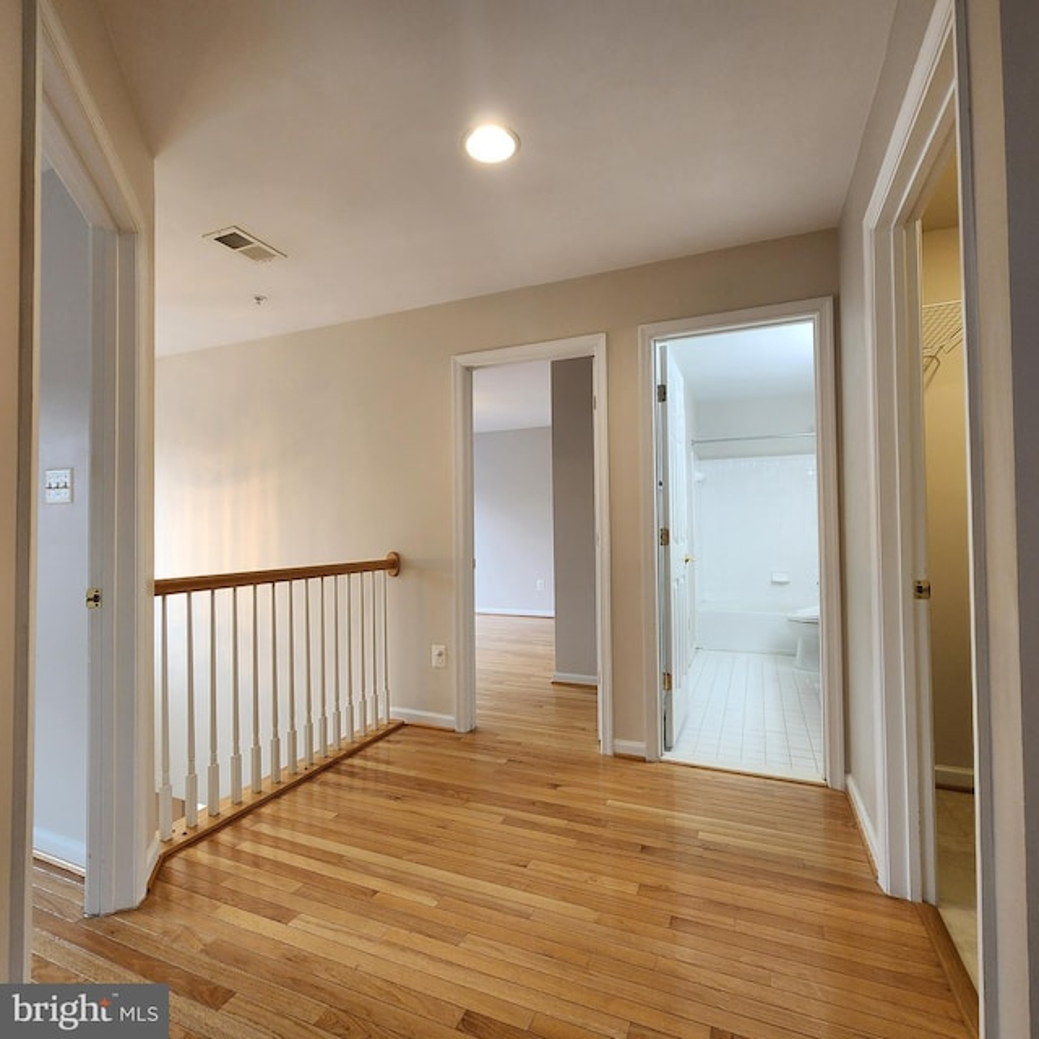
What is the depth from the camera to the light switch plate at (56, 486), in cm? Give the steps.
Edges: (58, 468), (58, 505)
True size across the view ≈ 13.1 cm
Size in pixels = 505 - 468 = 37 px
Focal length ≈ 550 px
Depth = focal length × true size / size in pixels = 550 × 13.1 / 37 = 194.7 cm
